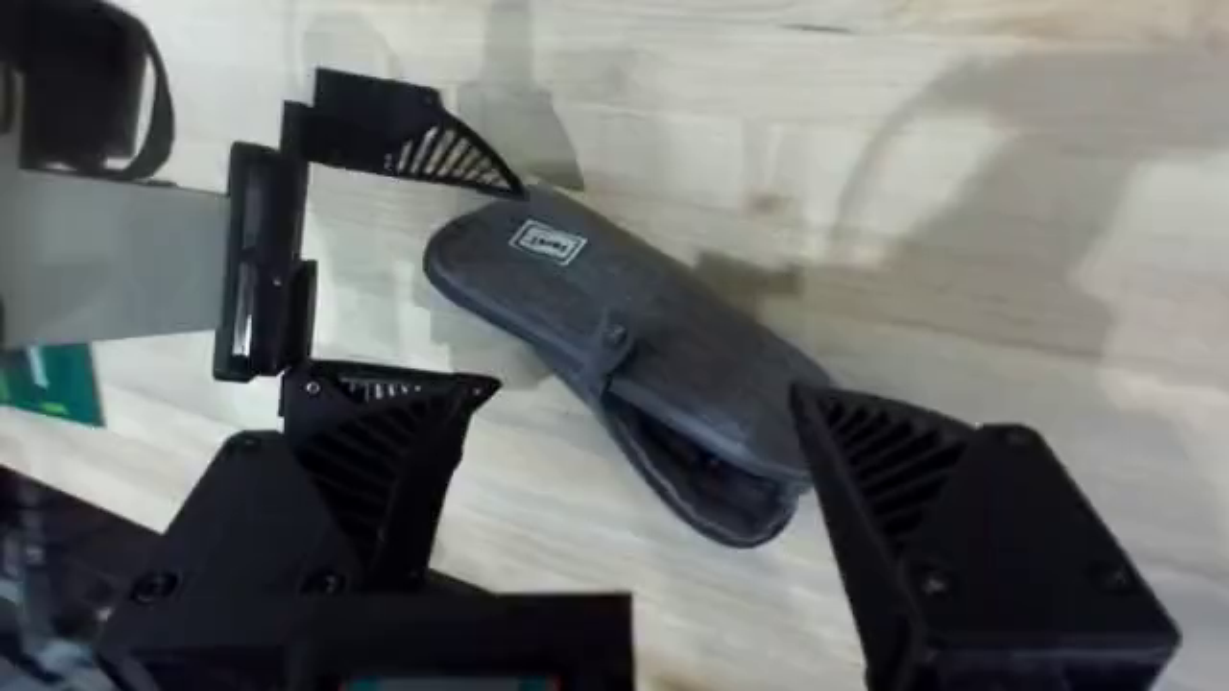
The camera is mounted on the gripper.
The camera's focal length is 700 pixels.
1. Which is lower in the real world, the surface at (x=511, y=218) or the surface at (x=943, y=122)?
the surface at (x=943, y=122)
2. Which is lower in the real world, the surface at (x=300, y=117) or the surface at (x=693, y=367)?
the surface at (x=693, y=367)
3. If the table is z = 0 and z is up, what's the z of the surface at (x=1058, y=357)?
0.0 inches
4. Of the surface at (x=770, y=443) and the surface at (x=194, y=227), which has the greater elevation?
the surface at (x=194, y=227)
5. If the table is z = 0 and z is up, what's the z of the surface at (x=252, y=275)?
6.3 inches
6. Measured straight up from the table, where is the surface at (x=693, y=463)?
3.1 inches
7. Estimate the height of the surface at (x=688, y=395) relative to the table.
3.4 inches
